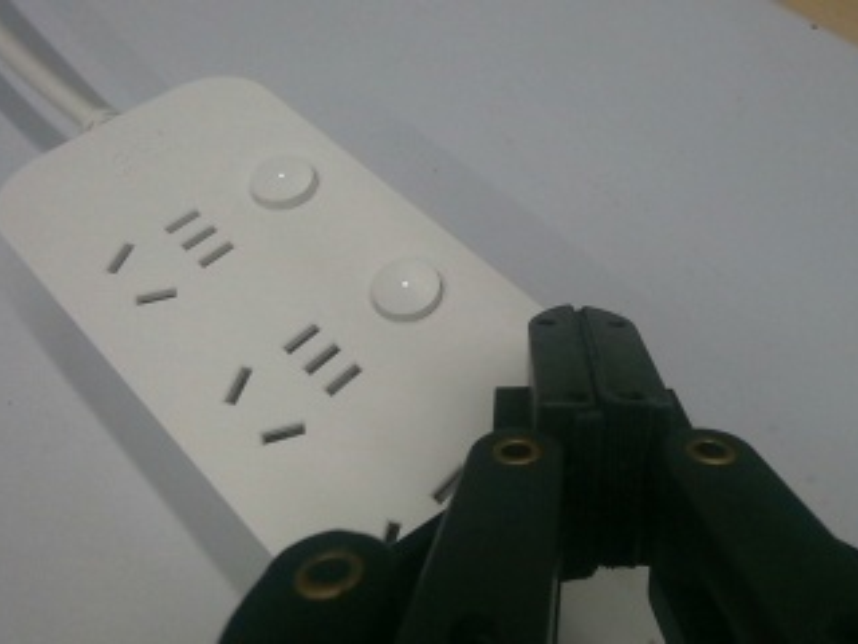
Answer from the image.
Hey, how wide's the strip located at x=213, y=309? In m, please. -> roughly 0.065 metres
